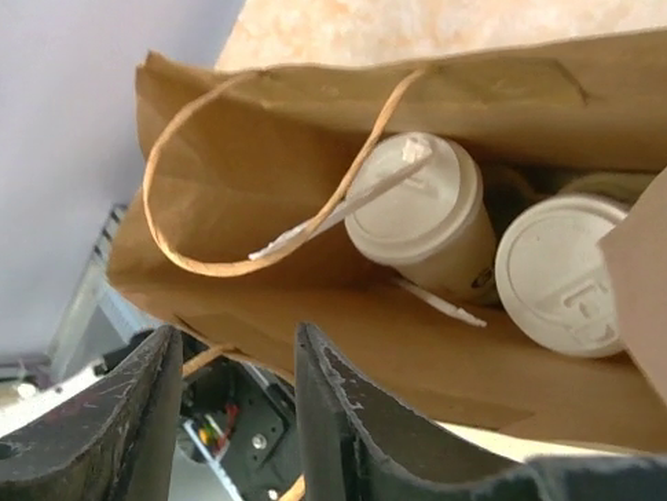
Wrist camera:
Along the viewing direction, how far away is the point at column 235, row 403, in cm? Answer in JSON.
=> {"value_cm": 63.4}
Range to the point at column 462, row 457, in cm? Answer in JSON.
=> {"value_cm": 7.3}
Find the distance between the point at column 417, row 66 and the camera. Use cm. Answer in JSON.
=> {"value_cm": 20.1}
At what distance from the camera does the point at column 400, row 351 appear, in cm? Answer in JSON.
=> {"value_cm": 29.3}
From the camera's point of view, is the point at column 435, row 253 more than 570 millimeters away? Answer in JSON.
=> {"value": false}
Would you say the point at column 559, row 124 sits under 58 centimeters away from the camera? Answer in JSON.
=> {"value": true}
